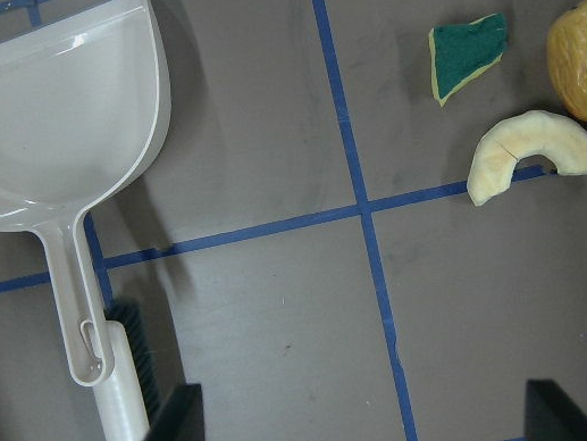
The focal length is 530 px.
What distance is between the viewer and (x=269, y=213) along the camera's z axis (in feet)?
1.518

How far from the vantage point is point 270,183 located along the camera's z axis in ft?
1.504

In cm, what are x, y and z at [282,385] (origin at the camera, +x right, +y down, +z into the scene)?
(-1.0, 15.1, 48.6)

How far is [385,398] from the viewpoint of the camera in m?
0.477

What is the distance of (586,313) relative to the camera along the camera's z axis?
44.4 centimetres

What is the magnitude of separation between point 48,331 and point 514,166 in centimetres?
43.9

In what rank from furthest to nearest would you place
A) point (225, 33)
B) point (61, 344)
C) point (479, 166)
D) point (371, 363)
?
point (61, 344) > point (371, 363) > point (225, 33) > point (479, 166)

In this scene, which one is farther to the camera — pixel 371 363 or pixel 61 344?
pixel 61 344

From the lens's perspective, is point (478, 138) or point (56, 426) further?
point (56, 426)

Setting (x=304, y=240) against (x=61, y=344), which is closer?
(x=304, y=240)

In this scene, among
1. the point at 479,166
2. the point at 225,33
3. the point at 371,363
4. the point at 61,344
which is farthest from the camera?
the point at 61,344

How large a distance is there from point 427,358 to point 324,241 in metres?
0.139

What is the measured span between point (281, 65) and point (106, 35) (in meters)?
0.151

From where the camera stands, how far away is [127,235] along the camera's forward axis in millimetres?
481

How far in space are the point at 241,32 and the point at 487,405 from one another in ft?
1.280

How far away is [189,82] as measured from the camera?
0.454m

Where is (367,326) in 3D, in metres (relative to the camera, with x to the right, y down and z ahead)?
(0.066, 0.094, 0.468)

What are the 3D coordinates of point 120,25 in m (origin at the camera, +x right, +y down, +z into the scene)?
(-0.145, -0.165, 0.449)

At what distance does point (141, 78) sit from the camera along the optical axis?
455 mm

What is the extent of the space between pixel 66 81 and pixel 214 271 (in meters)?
0.208

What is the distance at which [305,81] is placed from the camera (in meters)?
0.442

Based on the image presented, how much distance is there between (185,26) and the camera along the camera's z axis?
44.6 centimetres

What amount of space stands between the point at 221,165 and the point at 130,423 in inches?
8.91
